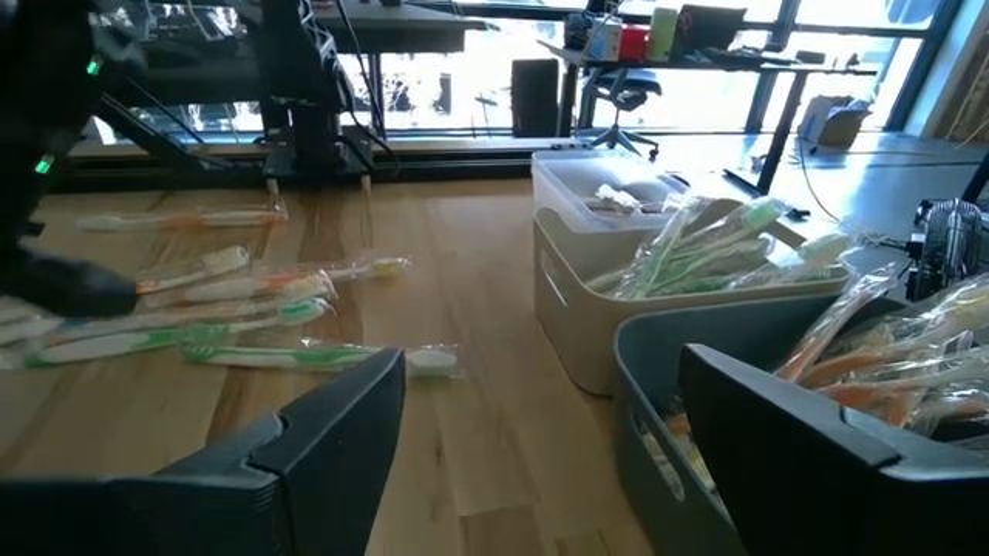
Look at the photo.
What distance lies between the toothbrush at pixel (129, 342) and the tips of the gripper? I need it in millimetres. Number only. 352
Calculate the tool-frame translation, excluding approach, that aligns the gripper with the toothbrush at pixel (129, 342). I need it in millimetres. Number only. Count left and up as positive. (267, -104)
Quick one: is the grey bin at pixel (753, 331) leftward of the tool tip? Nope.
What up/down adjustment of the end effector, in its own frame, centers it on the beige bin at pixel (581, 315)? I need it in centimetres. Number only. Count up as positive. -7.1
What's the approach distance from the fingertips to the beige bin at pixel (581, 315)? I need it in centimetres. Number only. 17.8
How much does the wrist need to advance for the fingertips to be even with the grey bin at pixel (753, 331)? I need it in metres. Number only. 0.171
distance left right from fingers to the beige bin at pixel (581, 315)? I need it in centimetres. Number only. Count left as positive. -3.5
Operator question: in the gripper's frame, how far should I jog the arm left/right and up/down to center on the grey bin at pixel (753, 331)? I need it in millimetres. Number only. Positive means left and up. (-137, -78)
